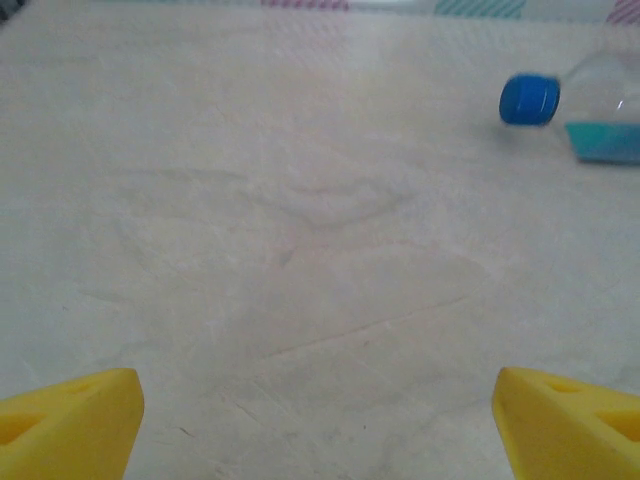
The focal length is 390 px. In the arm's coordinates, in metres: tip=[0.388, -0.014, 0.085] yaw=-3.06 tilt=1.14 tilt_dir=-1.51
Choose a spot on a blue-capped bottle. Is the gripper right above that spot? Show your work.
Blue-capped bottle: pixel (575, 115)
Where the gripper would land: (307, 451)
Error right in the picture ≈ 0.189 m
Error up in the picture ≈ 0.212 m
Picture right, in the arm's axes = (cos(yaw), sin(yaw)) = (cos(-3.06), sin(-3.06)) = (-0.997, -0.082)
Picture up, in the arm's axes = (-sin(yaw), cos(yaw)) = (0.082, -0.997)
Move = error right * picture right + error up * picture up = 0.189 * (-0.997, -0.082) + 0.212 * (0.082, -0.997) = (-0.171, -0.227) m
New position = tip + move = (0.388, -0.014) + (-0.171, -0.227) = (0.217, -0.241) m
Length of the move = sqrt((-0.171)^2 + (-0.227)^2) = 0.284 m
Lined up (within 0.02 m)? 0.284 >= 0.02, so no
